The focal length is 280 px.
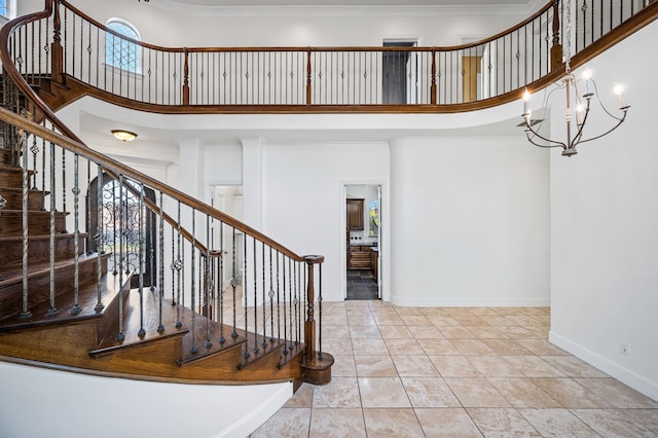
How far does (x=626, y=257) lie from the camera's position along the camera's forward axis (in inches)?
97.7

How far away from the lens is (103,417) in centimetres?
142

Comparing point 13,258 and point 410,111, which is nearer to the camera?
point 13,258

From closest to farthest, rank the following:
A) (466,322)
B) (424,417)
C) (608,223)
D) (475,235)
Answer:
(424,417), (608,223), (466,322), (475,235)

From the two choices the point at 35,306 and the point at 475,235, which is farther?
the point at 475,235

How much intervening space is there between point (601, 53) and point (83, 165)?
6.98m

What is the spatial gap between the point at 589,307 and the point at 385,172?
10.5ft

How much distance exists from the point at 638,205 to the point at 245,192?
4674 mm

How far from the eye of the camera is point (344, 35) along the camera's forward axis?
5562 mm

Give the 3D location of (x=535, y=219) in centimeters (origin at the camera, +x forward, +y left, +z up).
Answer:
(466, -340, -1)

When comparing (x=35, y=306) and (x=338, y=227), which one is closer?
(x=35, y=306)

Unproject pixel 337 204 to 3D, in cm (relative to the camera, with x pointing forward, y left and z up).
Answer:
(502, -15, 26)

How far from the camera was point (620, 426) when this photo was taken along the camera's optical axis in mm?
2008

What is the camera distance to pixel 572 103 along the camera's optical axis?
301 centimetres

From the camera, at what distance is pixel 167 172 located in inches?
214

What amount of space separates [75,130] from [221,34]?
3348 mm

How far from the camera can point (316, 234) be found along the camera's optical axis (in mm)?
5016

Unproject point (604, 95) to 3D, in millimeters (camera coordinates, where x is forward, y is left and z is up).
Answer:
(2695, -2620, 1180)

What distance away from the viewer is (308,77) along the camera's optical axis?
4.26 metres

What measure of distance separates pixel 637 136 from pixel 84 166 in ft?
23.0

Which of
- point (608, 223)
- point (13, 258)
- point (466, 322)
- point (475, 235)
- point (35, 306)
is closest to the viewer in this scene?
point (35, 306)

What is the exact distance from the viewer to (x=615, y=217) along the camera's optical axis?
8.45ft

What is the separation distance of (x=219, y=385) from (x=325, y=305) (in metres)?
2.96
